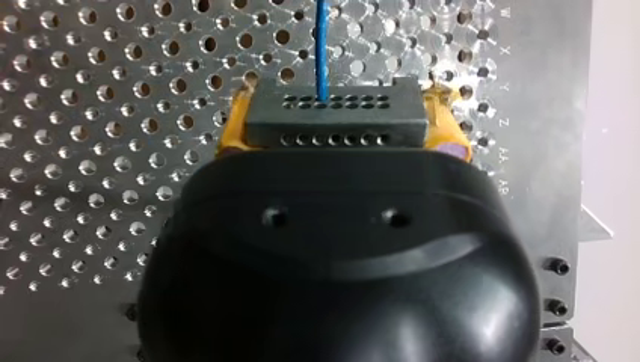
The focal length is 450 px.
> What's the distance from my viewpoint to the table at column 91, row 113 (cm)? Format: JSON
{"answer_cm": 25.5}
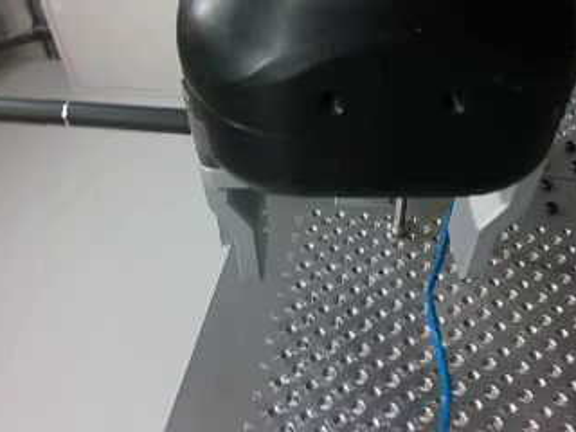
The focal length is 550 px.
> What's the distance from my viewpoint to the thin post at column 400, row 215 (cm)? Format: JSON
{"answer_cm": 42.4}
